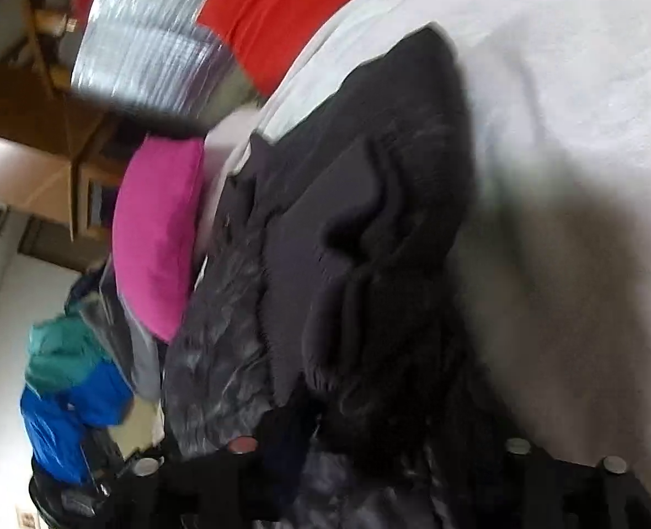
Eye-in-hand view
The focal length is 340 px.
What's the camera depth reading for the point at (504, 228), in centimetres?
12.0
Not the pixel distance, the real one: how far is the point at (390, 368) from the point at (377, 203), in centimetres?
5.6
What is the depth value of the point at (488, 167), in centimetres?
13.3
